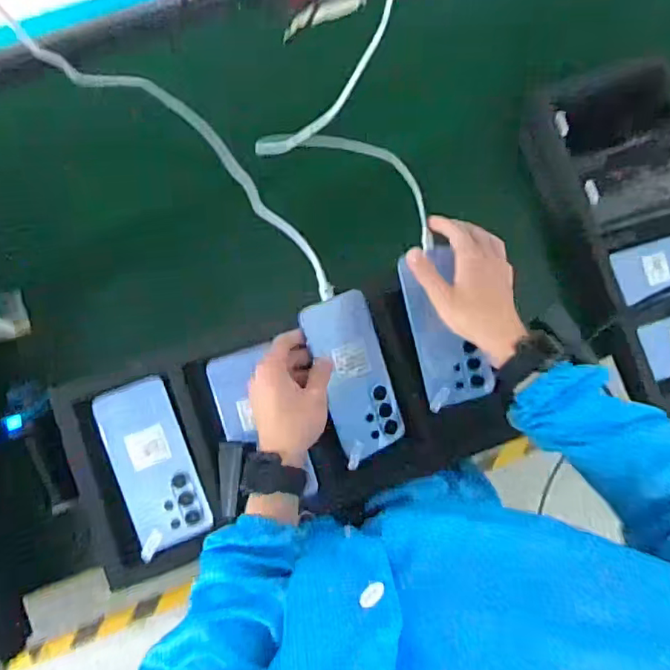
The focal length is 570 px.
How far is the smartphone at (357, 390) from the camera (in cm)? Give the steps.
Opposite edges: (328, 298), (381, 450)
True span across the view ≈ 16.9 cm
Apparent span = √((381 - 328)² + (450 - 298)²) = 161 px
Depth = focal length × true span / apparent span = 570 × 16.9 / 161 = 59.8 cm
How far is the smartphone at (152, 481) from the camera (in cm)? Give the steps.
Opposite edges: (122, 386), (179, 544)
True span across the view ≈ 17.8 cm
Apparent span = √((179 - 122)² + (544 - 386)²) = 168 px
Depth = focal length × true span / apparent span = 570 × 17.8 / 168 = 60.4 cm
